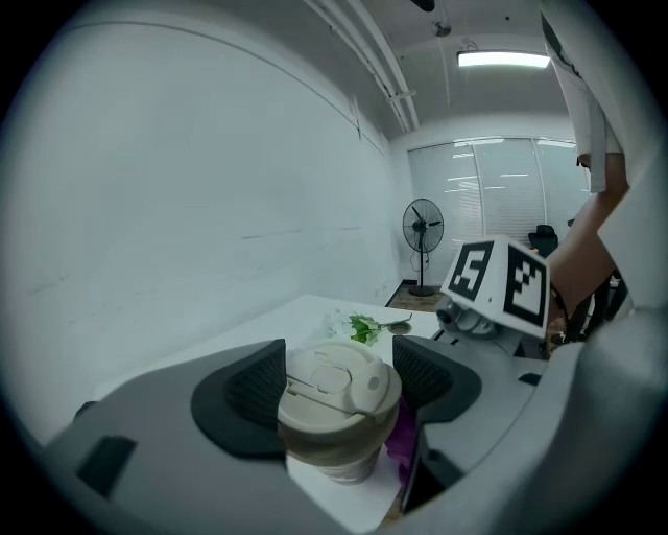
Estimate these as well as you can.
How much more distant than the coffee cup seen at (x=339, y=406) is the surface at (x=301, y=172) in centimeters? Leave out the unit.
73.2
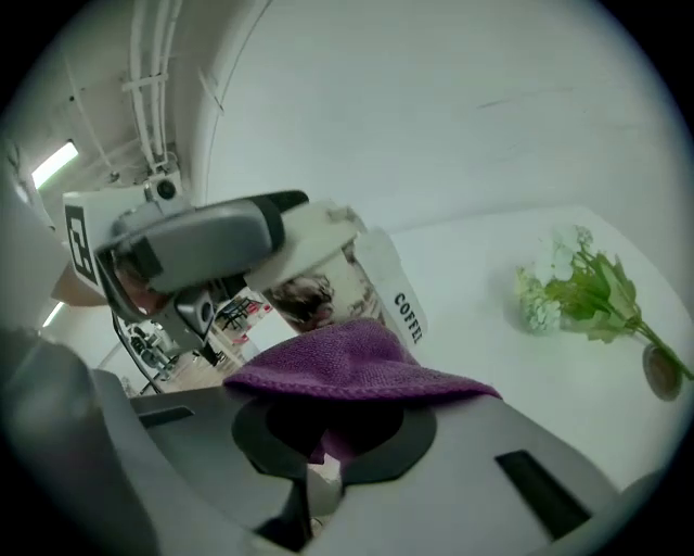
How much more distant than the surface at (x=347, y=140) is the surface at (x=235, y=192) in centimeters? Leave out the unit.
75.1
